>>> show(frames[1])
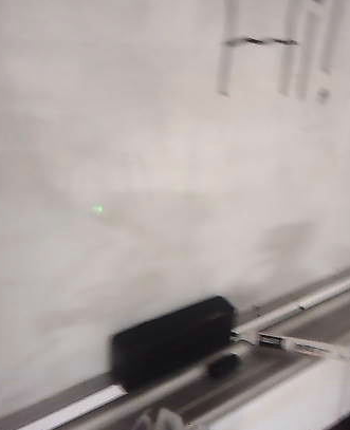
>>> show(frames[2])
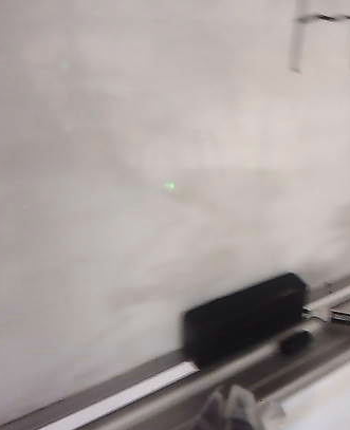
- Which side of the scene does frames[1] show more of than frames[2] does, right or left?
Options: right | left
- right
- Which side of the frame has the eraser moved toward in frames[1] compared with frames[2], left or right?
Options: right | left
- left
